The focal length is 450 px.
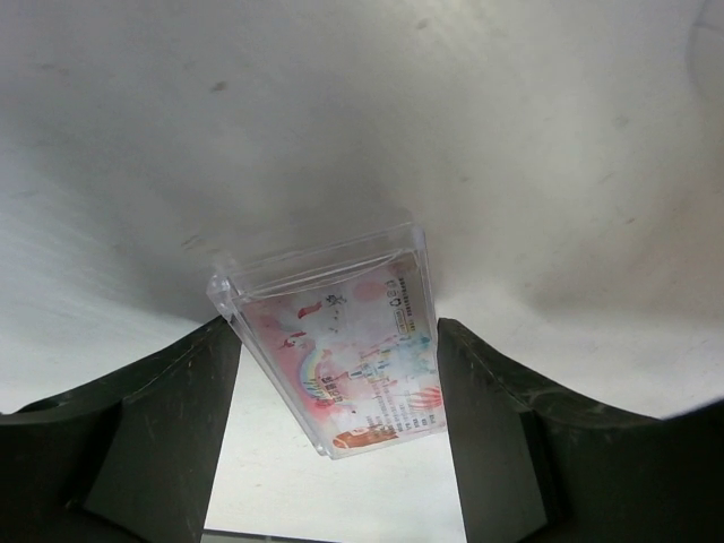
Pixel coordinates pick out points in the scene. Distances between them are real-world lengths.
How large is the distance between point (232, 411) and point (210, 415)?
7.7cm

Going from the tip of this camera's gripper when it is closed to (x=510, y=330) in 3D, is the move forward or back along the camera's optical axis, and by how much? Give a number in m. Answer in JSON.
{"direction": "forward", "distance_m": 0.030}

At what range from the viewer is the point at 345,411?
16.9 cm

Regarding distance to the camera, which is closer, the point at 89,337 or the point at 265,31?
the point at 265,31

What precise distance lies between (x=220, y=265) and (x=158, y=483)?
63 mm

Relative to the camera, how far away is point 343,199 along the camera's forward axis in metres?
0.122

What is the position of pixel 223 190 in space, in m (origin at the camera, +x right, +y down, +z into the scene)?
(-0.034, -0.022, 0.115)

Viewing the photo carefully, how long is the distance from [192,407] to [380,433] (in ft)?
0.320

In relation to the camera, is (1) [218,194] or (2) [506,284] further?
(2) [506,284]

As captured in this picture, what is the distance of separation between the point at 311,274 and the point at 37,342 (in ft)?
0.306

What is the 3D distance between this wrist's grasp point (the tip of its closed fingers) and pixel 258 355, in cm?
2.9

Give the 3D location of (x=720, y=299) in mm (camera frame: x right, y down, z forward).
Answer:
(155, 10, 186)

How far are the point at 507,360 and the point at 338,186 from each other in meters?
0.061

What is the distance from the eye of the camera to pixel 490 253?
0.478 ft

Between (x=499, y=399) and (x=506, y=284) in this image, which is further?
(x=506, y=284)

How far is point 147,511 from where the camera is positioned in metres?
0.084

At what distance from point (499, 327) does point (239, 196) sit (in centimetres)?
11.4

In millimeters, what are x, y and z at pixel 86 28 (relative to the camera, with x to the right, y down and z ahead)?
(-52, -48, 85)

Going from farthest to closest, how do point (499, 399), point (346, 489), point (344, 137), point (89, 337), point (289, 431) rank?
1. point (346, 489)
2. point (289, 431)
3. point (89, 337)
4. point (344, 137)
5. point (499, 399)

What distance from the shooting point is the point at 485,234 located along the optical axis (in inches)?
5.50

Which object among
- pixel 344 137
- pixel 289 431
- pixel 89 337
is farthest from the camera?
pixel 289 431

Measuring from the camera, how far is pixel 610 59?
0.105 meters

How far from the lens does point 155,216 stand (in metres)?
0.117

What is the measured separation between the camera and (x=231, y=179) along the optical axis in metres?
0.113

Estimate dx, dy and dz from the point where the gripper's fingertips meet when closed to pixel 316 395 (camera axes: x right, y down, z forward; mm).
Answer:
(-8, 27, 12)

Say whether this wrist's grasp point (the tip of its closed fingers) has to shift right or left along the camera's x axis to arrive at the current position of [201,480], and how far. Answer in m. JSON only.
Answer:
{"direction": "left", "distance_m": 0.033}

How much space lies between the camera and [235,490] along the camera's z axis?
0.249 meters
